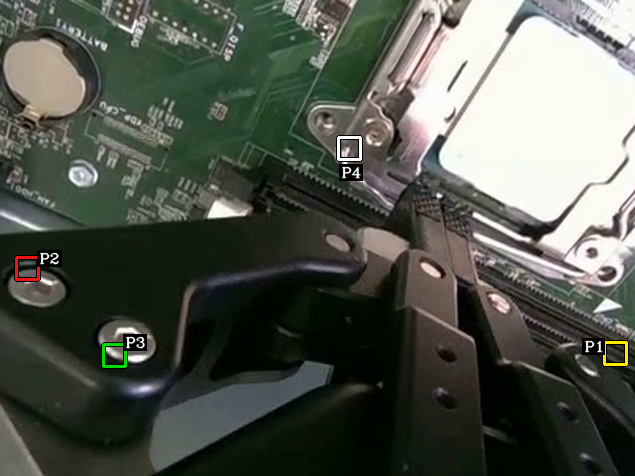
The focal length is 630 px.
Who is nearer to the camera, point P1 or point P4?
point P4
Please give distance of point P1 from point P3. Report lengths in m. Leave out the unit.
0.169
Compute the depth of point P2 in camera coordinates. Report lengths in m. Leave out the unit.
0.079
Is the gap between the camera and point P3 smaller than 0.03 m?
nope
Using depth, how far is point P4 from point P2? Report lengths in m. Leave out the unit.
0.100
